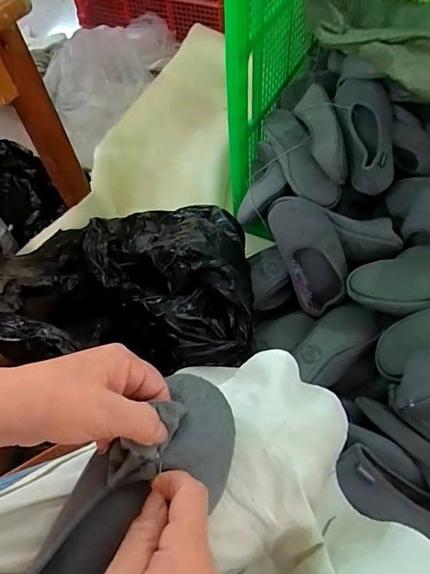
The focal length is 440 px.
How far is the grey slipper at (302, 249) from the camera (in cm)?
77.2
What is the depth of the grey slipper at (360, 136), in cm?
80.2
